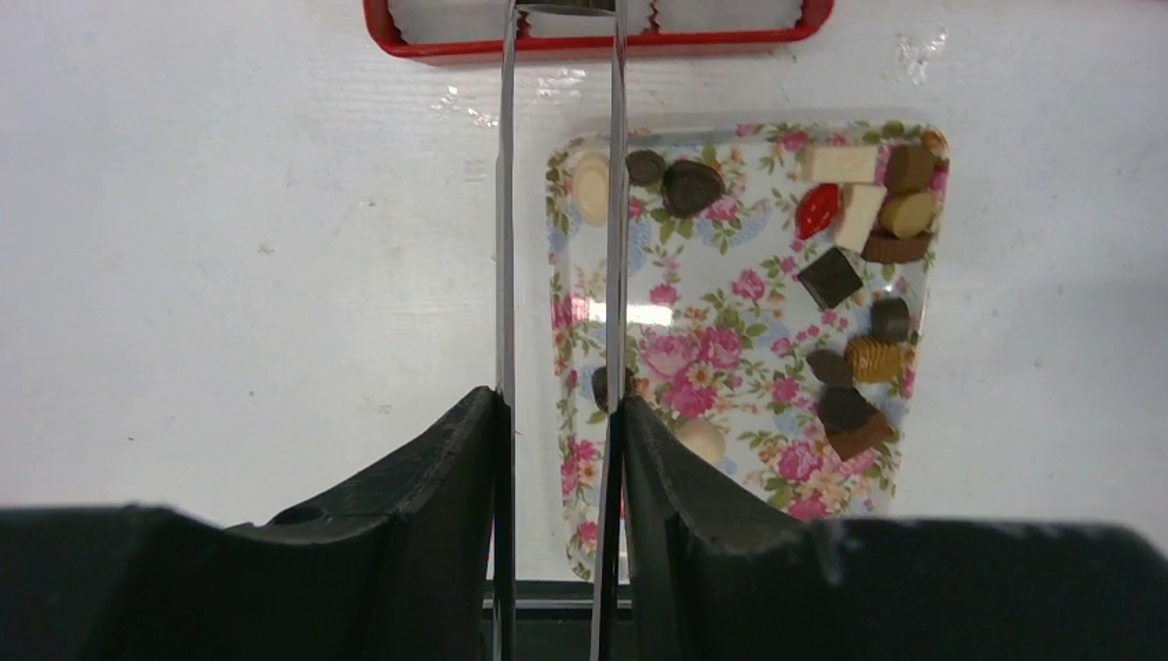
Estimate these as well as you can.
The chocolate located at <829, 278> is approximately 2.6 cm in width.
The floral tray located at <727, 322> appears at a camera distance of 35.6 cm.
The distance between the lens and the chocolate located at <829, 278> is 33.0 cm.
